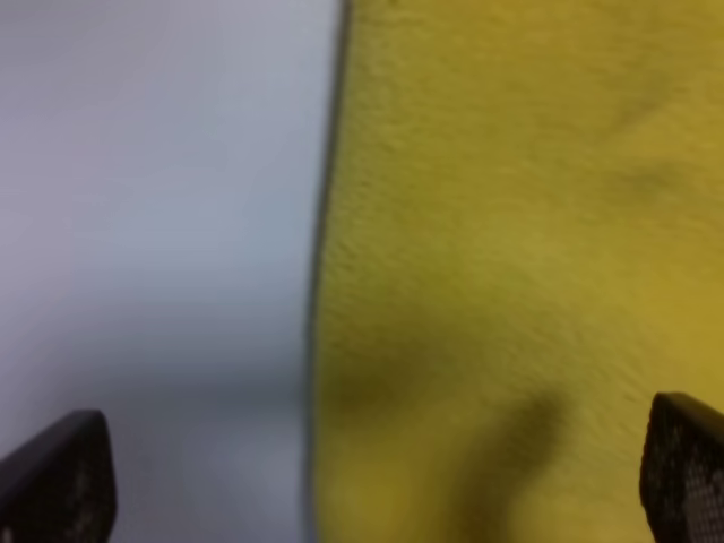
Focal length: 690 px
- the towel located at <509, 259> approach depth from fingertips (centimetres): 3.7
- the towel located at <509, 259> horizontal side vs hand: right
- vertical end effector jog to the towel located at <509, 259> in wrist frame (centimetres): 1.9 up
